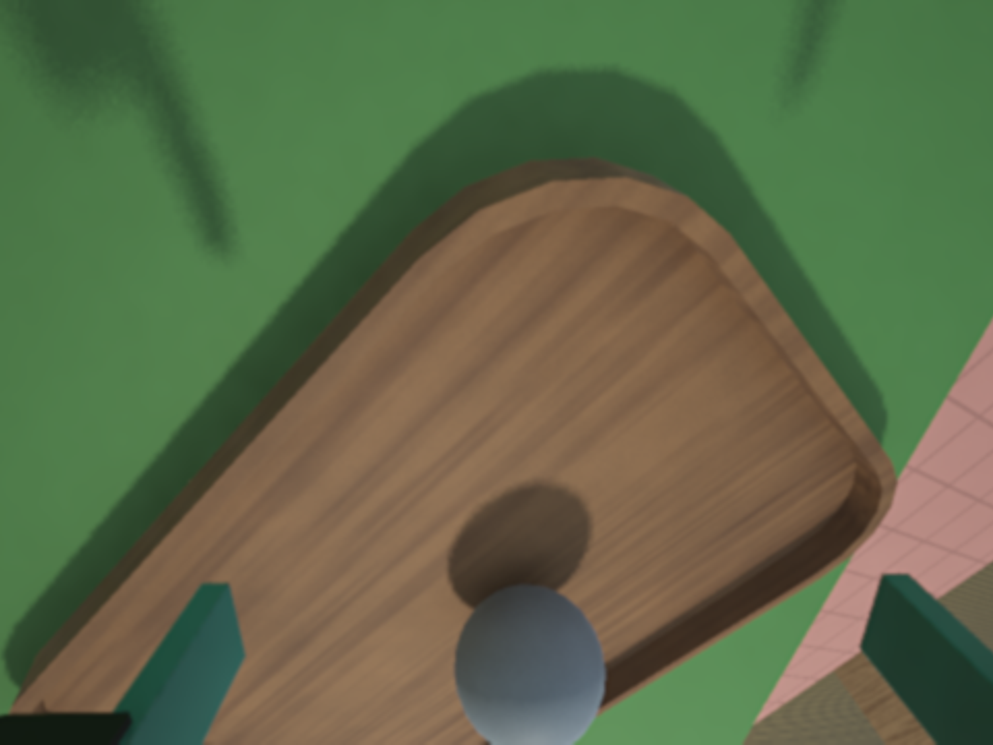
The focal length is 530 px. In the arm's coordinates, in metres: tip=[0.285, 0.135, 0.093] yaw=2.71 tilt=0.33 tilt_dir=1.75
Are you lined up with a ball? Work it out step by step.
Ball: at (528, 669)
Going straight down, the gripper lands at: (488, 409)
Offset right in the image ≈ 0.003 m
Offset up in the image ≈ -0.059 m
Image right, in the arm's axes = (cos(yaw), sin(yaw)) = (cos(2.71), sin(2.71)) = (-0.908, 0.418)
Image up, in the arm's axes = (-sin(yaw), cos(yaw)) = (-0.418, -0.908)
Move = offset right × image right + offset up × image up = 0.003 × (-0.908, 0.418) + (-0.059) × (-0.418, -0.908) = (0.022, 0.055) m
New position = tip + move = (0.285, 0.135) + (0.022, 0.055) = (0.307, 0.190) m
Distance to move = √(0.022² + 0.055²) = 0.059 m
Lined up (within 0.02 m)? 0.059 ≥ 0.02, so no
